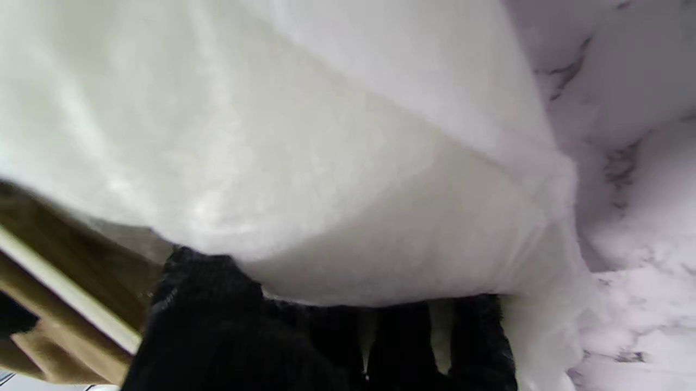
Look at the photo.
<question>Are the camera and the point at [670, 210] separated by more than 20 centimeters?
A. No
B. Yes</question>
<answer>A.</answer>
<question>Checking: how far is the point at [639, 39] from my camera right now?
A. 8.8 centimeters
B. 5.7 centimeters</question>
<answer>A.</answer>
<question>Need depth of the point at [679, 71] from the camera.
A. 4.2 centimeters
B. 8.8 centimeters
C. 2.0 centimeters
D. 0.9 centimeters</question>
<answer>B.</answer>
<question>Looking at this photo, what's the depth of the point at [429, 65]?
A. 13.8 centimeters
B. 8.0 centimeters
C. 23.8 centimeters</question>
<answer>B.</answer>
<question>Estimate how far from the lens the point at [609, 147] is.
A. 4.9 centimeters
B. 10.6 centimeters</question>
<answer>B.</answer>
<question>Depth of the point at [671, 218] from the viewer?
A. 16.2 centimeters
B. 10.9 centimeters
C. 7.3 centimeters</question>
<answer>B.</answer>
